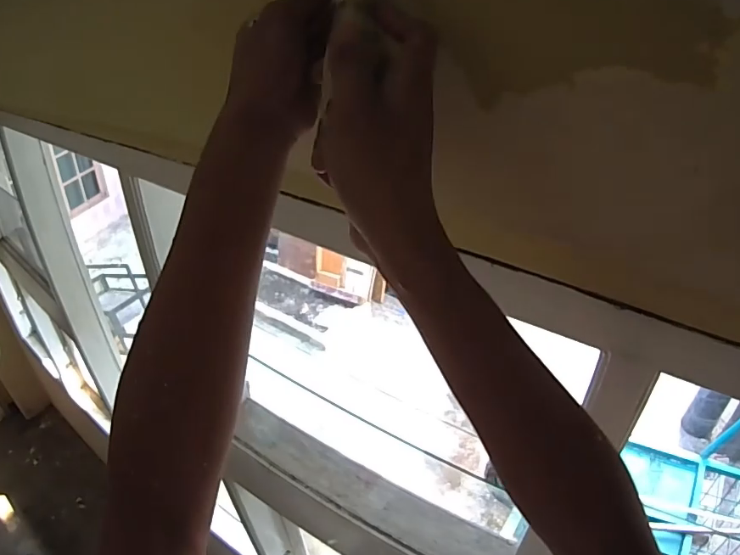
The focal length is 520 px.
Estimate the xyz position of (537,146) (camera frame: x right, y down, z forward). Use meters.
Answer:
(0.102, -0.080, 0.300)

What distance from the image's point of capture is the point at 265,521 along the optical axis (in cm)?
129.3

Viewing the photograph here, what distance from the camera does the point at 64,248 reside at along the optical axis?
1334 mm

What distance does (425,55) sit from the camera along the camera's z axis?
0.793ft

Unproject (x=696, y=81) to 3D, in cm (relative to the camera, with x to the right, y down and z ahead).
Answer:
(16.9, -10.0, 21.7)

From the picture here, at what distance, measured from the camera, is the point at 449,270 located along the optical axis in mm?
228

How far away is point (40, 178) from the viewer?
3.925 feet

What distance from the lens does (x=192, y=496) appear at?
0.252 m

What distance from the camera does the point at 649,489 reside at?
149.4 centimetres

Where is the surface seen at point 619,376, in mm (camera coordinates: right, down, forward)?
(198, 80, 376)

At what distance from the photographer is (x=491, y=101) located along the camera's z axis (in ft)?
0.980

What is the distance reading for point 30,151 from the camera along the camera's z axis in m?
1.127
